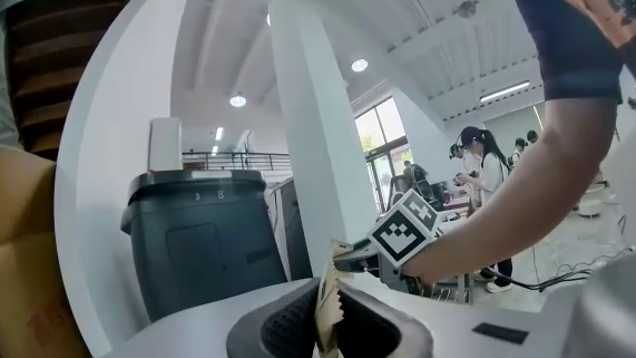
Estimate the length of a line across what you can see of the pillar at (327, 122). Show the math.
Real size ≈ 28.9 cm
Edges: (285, 131), (353, 117)
Size in pixels = √((353 − 285)² + (131 − 117)²) = 69 px
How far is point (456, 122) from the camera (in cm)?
388.1
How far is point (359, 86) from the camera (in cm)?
476.7
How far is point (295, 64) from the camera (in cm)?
60.8
